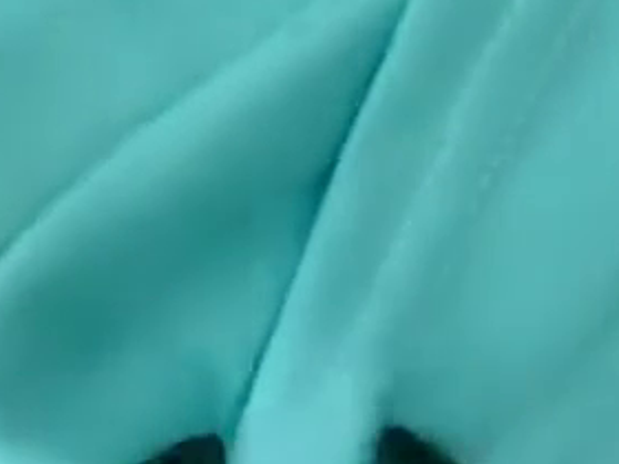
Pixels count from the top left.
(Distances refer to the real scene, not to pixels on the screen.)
<question>Based on this photo, what's the distance between pixel x=191, y=27 and pixel x=177, y=91? Tell me briefly.</question>
<answer>Somewhere around 0.8 cm.</answer>
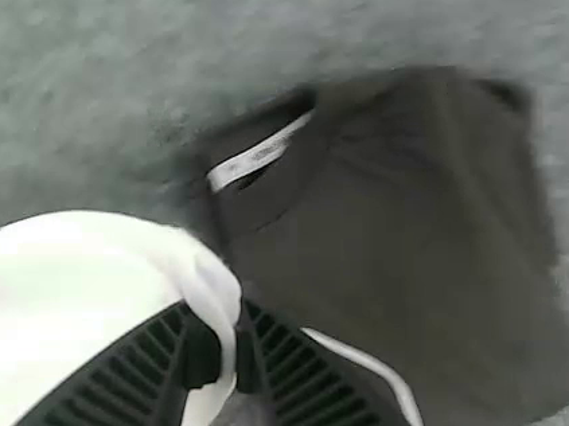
<question>Based on this photo, what's the distance between the dark shirt @ x=402, y=253 and pixel x=81, y=67? Tell me briefly.</question>
<answer>Somewhere around 17.1 cm.</answer>
